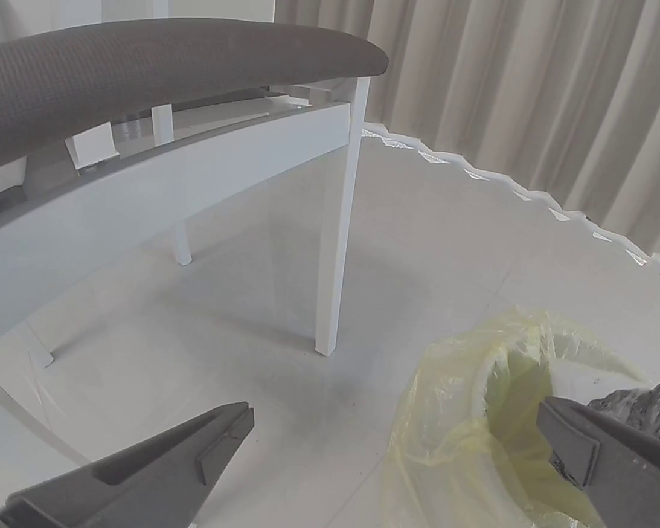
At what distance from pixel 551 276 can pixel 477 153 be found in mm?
695

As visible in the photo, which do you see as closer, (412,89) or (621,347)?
(621,347)

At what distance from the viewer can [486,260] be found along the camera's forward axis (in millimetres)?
773

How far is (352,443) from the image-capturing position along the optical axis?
1.382 feet

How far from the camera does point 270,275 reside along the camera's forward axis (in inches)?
26.84

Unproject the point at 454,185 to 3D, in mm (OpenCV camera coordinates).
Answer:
(475, -303, 1127)

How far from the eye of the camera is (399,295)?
0.659 m

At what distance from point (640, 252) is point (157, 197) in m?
1.478

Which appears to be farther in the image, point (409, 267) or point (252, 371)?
point (409, 267)

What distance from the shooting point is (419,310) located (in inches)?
24.65

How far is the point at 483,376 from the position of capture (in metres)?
0.236

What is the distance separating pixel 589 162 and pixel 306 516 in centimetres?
133.0

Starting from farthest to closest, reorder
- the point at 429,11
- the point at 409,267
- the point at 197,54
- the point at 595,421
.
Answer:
1. the point at 429,11
2. the point at 409,267
3. the point at 197,54
4. the point at 595,421

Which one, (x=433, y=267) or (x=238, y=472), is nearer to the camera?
(x=238, y=472)

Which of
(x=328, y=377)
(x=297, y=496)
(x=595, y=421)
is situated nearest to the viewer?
(x=595, y=421)

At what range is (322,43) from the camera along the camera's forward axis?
0.180m

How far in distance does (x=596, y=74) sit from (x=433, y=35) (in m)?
0.705

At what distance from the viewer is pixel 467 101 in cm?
116.8

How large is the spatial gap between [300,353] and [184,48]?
49.4 cm

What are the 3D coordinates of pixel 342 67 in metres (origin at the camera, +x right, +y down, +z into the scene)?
(0.005, -0.142, 0.206)

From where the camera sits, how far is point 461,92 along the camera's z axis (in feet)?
3.758

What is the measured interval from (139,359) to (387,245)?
59.9 cm

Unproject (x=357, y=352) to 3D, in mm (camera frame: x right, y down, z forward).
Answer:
(47, 156, 545)
